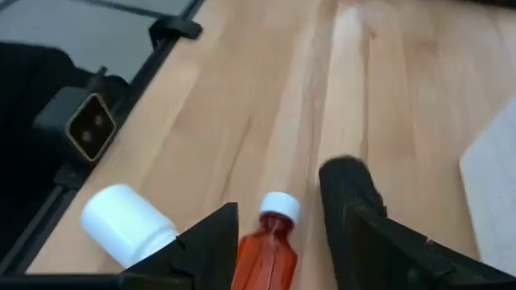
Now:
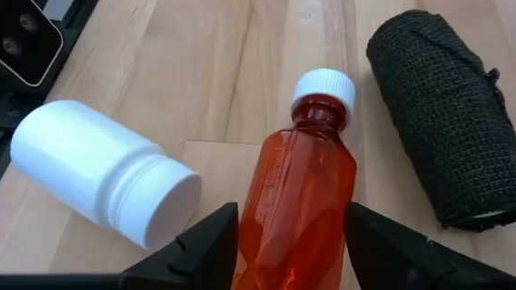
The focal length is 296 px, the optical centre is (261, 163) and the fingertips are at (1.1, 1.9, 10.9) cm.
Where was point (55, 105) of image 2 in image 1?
[115, 189]
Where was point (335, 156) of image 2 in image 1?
[282, 252]
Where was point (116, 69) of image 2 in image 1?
[149, 151]
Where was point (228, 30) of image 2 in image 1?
[230, 136]
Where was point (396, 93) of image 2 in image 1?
[328, 209]
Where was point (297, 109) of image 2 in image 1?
[262, 217]
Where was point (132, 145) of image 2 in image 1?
[158, 224]
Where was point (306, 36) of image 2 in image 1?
[283, 149]
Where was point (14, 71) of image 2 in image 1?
[83, 152]
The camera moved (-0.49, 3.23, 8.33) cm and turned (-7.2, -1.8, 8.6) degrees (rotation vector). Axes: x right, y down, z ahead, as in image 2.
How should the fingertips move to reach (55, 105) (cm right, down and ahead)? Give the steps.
Match in image 1: (115, 189)
Lens distortion: small
Corrected for the turn = (115, 189) rotated by (7.2, 1.8, -8.6) degrees = (130, 172)
Disparity in x = 130 − 55 = 75 px
Pixels from centre = 130 − 261 = -131 px
Depth = (focal length × move right − pixels from centre × move ahead) / disparity = (296 × (-0.49) − (-131) × 8.33) / 75 = (-145.04 − (-1091.23)) / 75 = 946.19 / 75 = 12.6 cm
Right of the camera = (x − centre x) × depth / focal length = (55 − 261) × 12.6 / 296 = -8.8 cm
Down from the camera = (y − centre y) × depth / focal length = (105 − 163) × 12.6 / 296 = -2.5 cm
From the fingertips = (right, down, depth) − fingertips = (-8.8, -2.5, 12.6) − (1.1, 1.9, 10.9) = (-9.9, -4.4, 1.7) cm
Is that point where the fingertips would close? no
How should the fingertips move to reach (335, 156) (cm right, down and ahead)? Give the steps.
Match in image 1: (282, 252)
Lens distortion: small
Corrected for the turn = (282, 252) rotated by (7.2, 1.8, -8.6) degrees = (301, 208)
Disparity in y = 208 − 156 = 52 px
Pixels from centre = 208 − 163 = 45 px
Depth = (focal length × move down − pixels from centre × move ahead) / disparity = (296 × 3.23 − 45 × 8.33) / 52 = (956.08 − 374.85) / 52 = 581.23 / 52 = 11.2 cm
Right of the camera = (x − centre x) × depth / focal length = (335 − 261) × 11.2 / 296 = 2.8 cm
Down from the camera = (y − centre y) × depth / focal length = (156 − 163) × 11.2 / 296 = -0.3 cm
From the fingertips = (right, down, depth) − fingertips = (2.8, -0.3, 11.2) − (1.1, 1.9, 10.9) = (1.7, -2.2, 0.3) cm
Is that point where the fingertips would close? no
